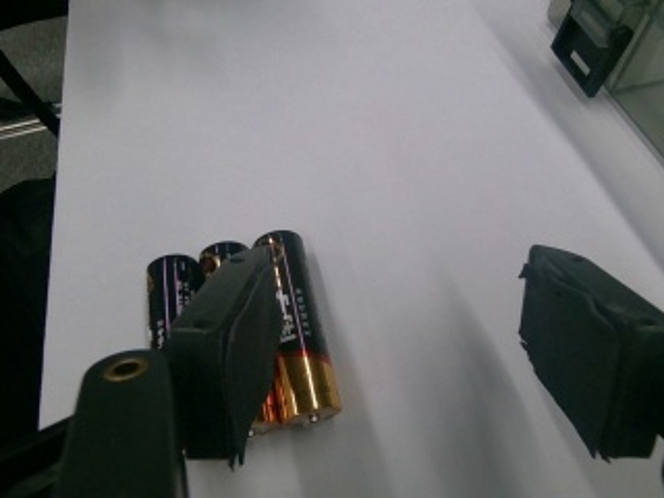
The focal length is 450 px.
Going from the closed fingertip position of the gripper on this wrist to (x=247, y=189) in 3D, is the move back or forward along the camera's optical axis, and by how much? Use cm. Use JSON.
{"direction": "forward", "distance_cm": 3.8}

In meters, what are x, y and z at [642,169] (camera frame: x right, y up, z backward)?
(0.100, 0.026, -0.139)

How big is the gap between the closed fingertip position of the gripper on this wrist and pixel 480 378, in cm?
3.2

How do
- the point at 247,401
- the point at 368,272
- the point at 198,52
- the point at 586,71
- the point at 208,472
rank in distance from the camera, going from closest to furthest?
1. the point at 247,401
2. the point at 208,472
3. the point at 368,272
4. the point at 586,71
5. the point at 198,52

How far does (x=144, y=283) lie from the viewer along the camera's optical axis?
0.443ft

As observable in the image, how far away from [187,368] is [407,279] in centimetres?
7.5

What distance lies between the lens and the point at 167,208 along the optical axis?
0.487ft

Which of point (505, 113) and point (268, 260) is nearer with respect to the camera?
point (268, 260)

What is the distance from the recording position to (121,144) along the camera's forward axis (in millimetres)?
165

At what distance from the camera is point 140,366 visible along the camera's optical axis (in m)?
0.065

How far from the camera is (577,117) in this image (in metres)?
0.153

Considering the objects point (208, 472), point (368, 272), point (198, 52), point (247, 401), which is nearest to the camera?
point (247, 401)

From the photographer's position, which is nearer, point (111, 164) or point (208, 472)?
point (208, 472)

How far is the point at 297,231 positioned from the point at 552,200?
80 mm

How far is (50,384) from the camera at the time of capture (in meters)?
0.122

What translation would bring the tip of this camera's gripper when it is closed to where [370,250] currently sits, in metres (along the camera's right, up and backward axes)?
(-0.004, 0.008, -0.022)

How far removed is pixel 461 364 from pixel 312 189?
2.80 inches

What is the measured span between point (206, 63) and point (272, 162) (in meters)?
0.063

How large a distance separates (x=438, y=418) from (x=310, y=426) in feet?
0.103

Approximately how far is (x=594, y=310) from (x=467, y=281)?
0.192 ft

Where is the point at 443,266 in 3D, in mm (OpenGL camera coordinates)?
(32, -5, -128)

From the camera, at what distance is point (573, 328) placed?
0.239 feet

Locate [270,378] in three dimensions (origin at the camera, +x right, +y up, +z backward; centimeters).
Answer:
(-1.3, -2.7, -9.4)

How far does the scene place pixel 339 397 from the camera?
113 mm

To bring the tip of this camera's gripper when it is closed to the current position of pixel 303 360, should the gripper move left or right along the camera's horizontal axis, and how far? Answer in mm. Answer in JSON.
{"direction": "left", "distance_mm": 22}

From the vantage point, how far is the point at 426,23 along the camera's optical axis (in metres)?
0.186

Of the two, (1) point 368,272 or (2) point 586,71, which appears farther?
(2) point 586,71
